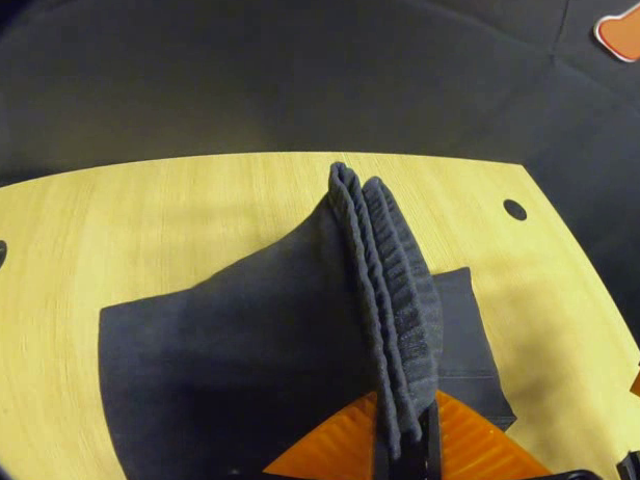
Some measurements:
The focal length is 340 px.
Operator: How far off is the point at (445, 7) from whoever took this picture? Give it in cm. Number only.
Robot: 23.6
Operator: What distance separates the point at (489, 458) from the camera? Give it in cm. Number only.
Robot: 7.0
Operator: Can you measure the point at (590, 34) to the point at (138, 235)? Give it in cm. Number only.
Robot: 61.3
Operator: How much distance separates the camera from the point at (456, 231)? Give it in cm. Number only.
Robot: 41.5
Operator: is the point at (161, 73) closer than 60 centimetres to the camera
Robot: Yes.
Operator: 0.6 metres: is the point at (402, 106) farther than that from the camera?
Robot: No.
